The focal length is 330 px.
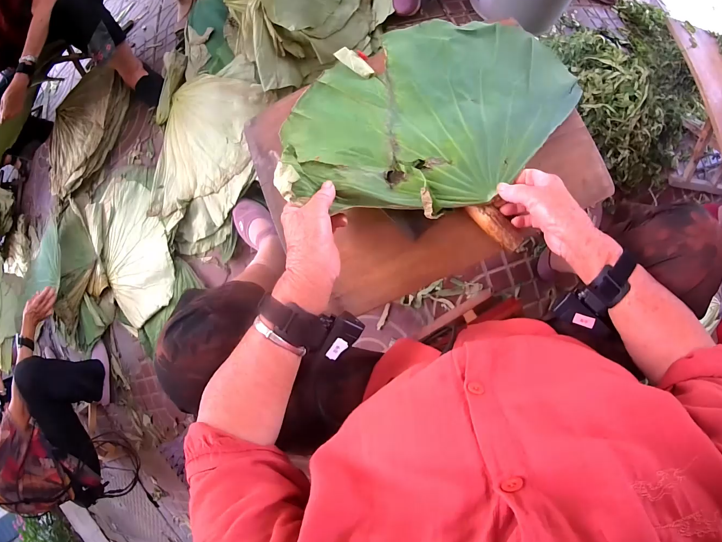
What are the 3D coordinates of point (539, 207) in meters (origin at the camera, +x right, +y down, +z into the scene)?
(0.178, -0.064, 0.298)

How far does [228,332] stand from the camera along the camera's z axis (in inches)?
13.96

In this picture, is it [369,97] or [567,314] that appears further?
[369,97]

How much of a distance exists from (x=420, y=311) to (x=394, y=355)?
1.030ft

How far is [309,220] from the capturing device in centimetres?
33.1

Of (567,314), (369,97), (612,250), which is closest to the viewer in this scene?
(612,250)

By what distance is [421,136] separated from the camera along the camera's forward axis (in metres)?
0.40

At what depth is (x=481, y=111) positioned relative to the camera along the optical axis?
383 millimetres

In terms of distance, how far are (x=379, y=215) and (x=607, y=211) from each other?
1.913 ft

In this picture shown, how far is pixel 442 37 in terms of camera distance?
0.39 metres

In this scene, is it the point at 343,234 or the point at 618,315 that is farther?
the point at 343,234

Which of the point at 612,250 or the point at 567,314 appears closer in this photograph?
the point at 612,250

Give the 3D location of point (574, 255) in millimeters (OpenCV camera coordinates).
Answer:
(213, -15, 285)

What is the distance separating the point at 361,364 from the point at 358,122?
0.32m

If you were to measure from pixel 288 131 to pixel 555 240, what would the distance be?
370mm

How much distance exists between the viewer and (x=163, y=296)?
2.445 feet

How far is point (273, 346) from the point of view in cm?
30.1

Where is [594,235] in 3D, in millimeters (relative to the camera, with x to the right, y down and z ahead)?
(222, -34, 263)

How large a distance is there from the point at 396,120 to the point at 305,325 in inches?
11.14

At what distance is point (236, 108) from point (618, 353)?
830mm

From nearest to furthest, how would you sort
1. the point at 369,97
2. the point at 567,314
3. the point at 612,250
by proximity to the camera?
the point at 612,250 < the point at 567,314 < the point at 369,97

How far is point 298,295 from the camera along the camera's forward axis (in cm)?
31.1

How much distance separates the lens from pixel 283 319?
0.31 metres
